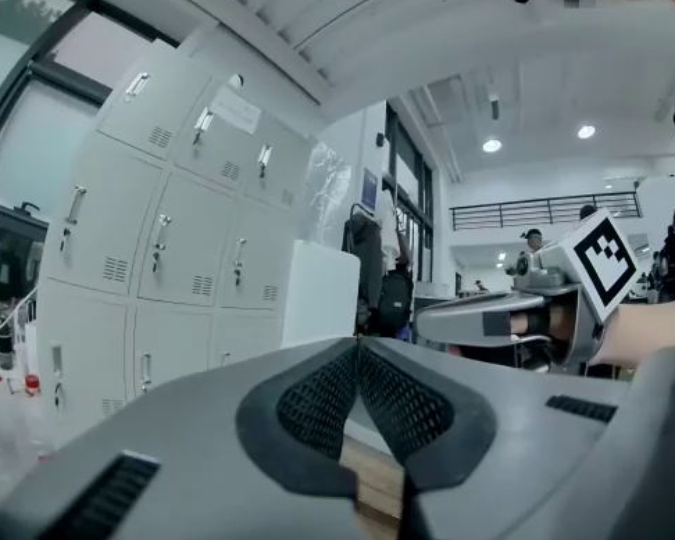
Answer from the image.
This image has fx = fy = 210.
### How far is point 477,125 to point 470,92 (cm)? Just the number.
118

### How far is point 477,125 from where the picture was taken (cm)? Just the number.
407

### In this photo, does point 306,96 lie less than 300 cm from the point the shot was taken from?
yes

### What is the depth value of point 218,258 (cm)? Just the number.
75

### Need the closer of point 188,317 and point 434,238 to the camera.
point 188,317

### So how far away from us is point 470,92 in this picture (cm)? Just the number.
316

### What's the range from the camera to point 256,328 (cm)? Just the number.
90

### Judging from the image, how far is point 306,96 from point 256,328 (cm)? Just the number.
192

